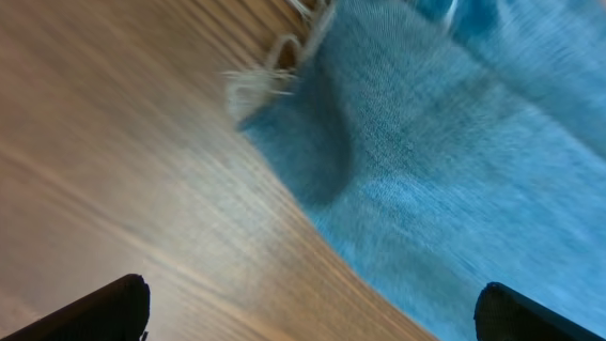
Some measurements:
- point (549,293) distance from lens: 0.200 m
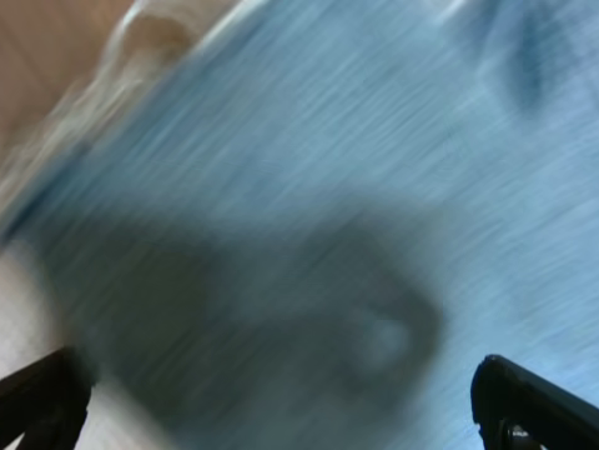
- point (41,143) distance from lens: 0.082 m
